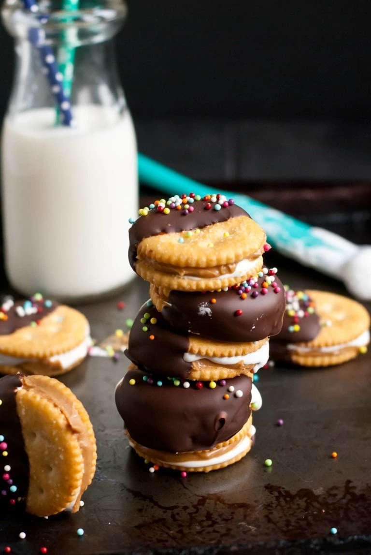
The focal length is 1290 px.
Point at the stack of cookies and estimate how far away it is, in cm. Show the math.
Position in the image: (198, 333)
Edges: (187, 471), (209, 195)
Span in the image = √((209 − 187)² + (471 − 195)²) = 277 px
Actual span ≈ 9.7 cm
Depth = focal length × actual span ÷ span in the image = 1290 × 9.7 ÷ 277 = 45.2 cm
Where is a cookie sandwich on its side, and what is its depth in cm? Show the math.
Position in the image: (321, 329)
Edges: (272, 340), (369, 322)
Span in the image = √((369 − 272)² + (340 − 322)²) = 99 px
Actual span ≈ 4.2 cm
Depth = focal length × actual span ÷ span in the image = 1290 × 4.2 ÷ 99 = 54.7 cm
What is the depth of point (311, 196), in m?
0.679
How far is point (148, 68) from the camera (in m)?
0.791
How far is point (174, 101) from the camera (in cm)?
80.8
